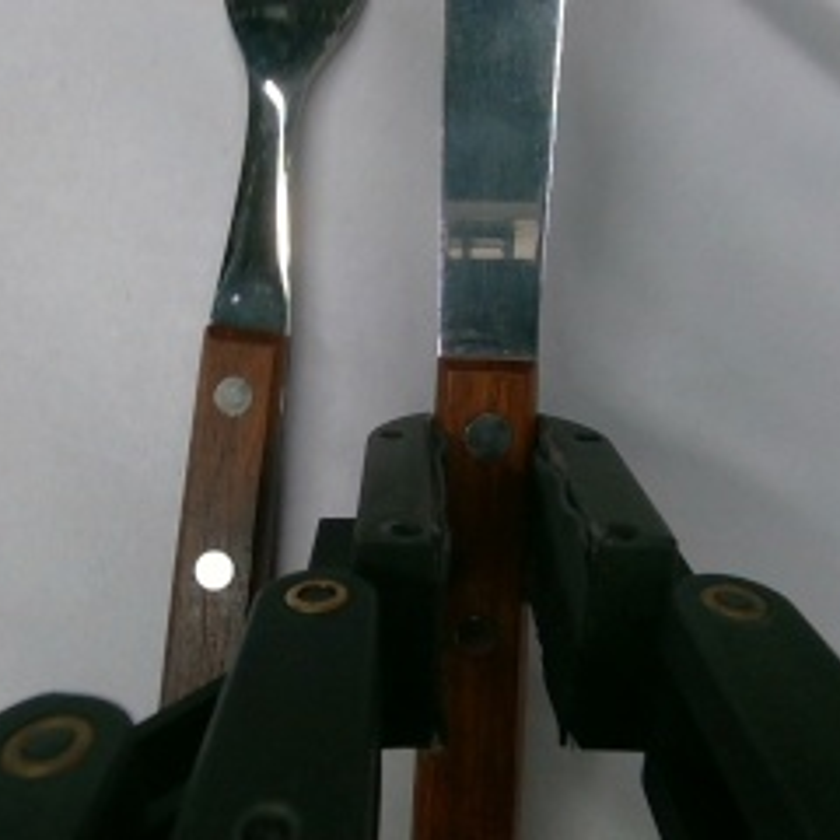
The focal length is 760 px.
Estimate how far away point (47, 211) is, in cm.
12.4
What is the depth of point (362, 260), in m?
0.12
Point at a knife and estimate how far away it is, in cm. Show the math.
Location: (484, 698)
Endpoints: (436, 417), (534, 421)
Span in pixels = √((534 - 436)² + (421 - 417)²) = 98 px
Physical span ≈ 1.2 cm
Depth = focal length × physical span / span in pixels = 760 × 1.2 / 98 = 9.3 cm
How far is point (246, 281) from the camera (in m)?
0.12
